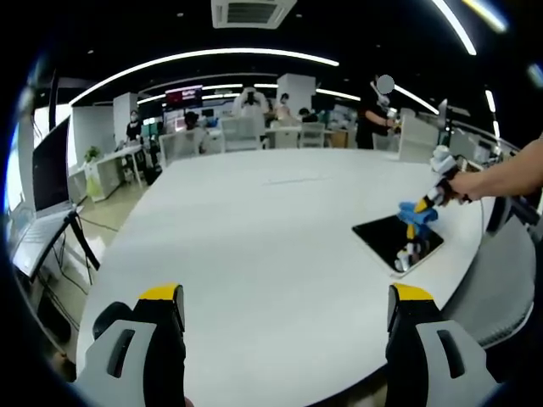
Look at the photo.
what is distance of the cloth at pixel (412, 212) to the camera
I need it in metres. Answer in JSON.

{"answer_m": 0.396}

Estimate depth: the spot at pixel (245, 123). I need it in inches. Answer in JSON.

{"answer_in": 73.4}

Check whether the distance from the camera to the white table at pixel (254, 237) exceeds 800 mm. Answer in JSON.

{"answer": false}

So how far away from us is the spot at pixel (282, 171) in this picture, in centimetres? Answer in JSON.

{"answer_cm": 74.5}

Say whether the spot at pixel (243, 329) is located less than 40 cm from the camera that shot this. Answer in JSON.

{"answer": true}

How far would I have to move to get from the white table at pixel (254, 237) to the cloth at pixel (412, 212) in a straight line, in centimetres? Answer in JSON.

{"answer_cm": 41.7}

